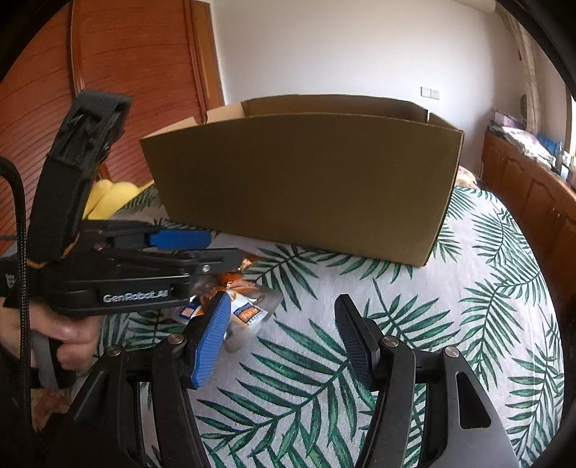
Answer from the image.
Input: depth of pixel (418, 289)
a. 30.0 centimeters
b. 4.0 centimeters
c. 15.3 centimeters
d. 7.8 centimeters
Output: c
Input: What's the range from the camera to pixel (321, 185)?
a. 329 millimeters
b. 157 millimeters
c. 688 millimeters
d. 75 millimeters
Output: b
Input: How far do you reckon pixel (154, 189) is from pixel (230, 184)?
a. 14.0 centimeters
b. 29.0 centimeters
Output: b
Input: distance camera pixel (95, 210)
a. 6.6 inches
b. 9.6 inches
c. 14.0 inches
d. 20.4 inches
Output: d
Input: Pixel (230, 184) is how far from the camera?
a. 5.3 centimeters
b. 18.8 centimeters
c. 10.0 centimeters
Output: b
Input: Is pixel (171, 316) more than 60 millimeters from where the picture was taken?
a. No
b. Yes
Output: b
